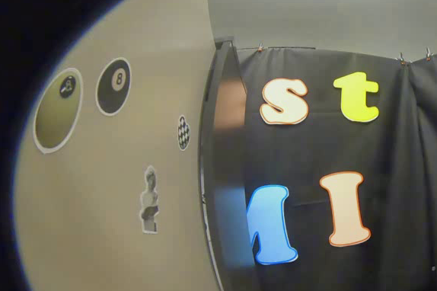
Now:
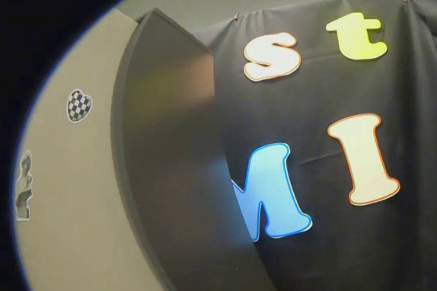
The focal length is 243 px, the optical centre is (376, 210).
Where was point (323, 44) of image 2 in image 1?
[328, 100]
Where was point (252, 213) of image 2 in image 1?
[250, 241]
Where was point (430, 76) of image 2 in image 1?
[408, 146]
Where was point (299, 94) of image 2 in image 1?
[301, 144]
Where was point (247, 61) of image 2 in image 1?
[264, 102]
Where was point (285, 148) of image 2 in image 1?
[284, 190]
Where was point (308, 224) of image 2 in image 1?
[294, 256]
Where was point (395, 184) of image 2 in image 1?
[367, 233]
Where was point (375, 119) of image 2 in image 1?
[359, 177]
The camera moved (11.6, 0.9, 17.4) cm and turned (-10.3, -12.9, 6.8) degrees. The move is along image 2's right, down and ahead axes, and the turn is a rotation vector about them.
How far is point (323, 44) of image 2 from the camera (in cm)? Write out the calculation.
Same point in image 1: (328, 100)
Lens distortion: too large to triangulate
Depth ≈ 64.1 cm
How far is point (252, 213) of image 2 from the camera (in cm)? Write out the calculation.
Same point in image 1: (250, 241)
Lens distortion: too large to triangulate
Depth ≈ 65.0 cm
